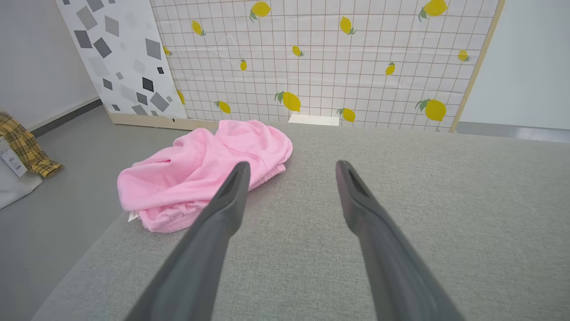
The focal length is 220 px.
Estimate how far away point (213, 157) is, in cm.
26.6
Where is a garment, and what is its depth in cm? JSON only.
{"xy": [169, 185], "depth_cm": 26.6}
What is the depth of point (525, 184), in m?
0.282
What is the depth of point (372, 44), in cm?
76.2
